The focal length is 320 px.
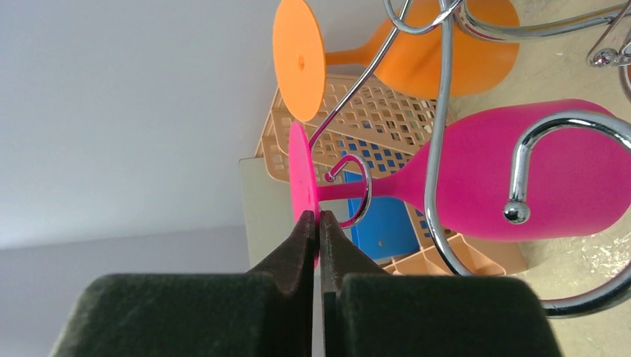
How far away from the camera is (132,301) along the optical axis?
0.105 ft

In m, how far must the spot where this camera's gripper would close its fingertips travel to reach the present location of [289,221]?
0.440

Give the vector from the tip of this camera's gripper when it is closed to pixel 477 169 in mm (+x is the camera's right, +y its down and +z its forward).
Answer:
(78, -22, 8)

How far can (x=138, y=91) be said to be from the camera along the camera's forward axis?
0.453 metres

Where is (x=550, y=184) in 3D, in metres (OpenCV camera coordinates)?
(0.110, 0.001, 0.154)

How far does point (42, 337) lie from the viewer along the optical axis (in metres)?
0.745

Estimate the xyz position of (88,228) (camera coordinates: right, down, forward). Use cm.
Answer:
(-57.4, 11.1, 78.5)

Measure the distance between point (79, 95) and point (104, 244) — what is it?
585 mm

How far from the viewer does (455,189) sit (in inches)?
6.34

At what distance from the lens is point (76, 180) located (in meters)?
0.602

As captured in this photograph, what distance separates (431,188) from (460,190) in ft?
0.194

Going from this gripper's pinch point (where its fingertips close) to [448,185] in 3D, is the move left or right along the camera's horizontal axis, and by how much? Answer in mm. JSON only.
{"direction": "right", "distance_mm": 65}

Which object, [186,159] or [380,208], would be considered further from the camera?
[186,159]

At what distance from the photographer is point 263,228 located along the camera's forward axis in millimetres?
572

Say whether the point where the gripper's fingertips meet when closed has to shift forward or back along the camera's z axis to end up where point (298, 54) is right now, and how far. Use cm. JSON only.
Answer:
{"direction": "forward", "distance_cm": 5.4}

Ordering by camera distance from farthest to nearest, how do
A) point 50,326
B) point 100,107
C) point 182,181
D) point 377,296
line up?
1. point 50,326
2. point 182,181
3. point 100,107
4. point 377,296

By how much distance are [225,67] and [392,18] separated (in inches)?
14.63

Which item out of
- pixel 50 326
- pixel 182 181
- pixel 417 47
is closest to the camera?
pixel 417 47

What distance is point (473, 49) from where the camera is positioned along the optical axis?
0.222 m

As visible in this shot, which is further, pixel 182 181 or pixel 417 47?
pixel 182 181

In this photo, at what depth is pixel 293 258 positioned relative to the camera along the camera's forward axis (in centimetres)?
8.9

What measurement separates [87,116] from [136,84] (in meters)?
0.101

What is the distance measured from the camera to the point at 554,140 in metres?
0.155

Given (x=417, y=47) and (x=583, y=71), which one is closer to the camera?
(x=417, y=47)

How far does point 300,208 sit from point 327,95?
0.308m

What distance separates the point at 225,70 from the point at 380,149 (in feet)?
0.884

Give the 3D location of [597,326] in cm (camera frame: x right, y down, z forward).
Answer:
(30.4, 15.7, 35.3)
